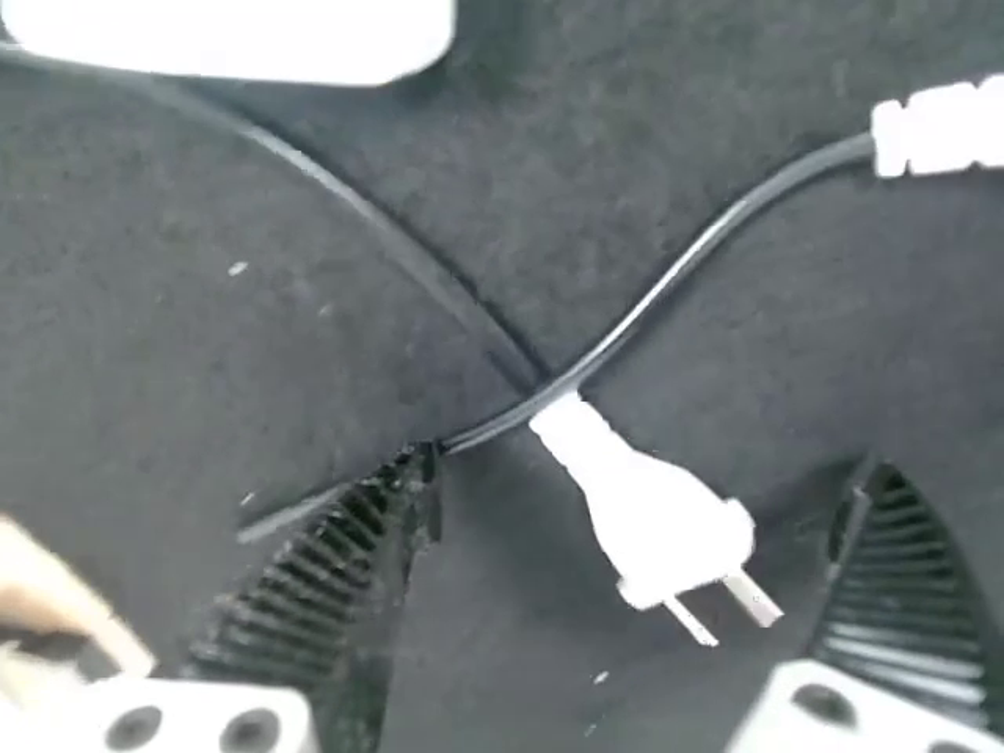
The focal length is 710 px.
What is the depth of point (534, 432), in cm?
12.1
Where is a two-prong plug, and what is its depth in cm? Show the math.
Location: (667, 542)
Endpoints: (599, 546), (709, 488)
Size in the image = √((709 − 599)² + (546 − 488)²) = 124 px
True size ≈ 2.2 cm
Distance = focal length × true size / size in the image = 710 × 2.2 / 124 = 12.6 cm
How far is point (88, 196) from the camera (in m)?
0.11
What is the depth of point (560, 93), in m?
0.09
